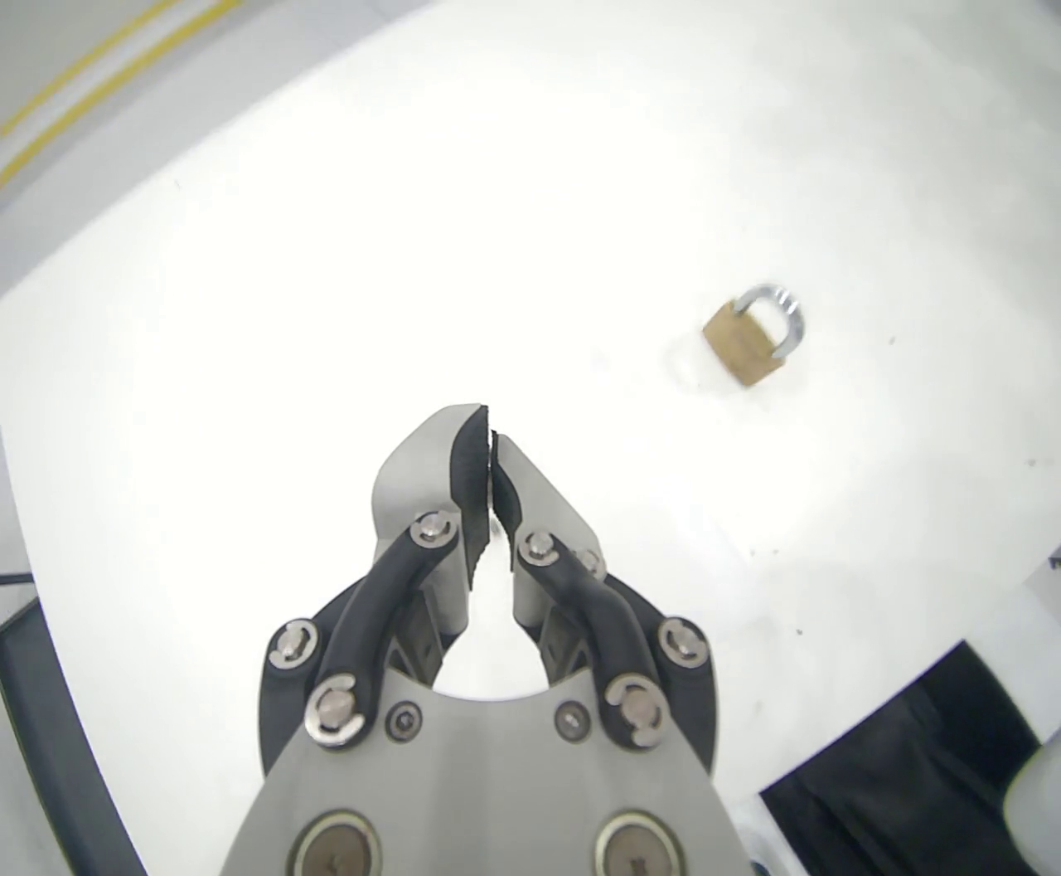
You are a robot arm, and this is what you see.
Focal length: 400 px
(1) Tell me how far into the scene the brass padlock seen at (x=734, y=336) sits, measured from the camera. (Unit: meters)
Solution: 0.214 m
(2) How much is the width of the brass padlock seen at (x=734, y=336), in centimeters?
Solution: 4.0 cm
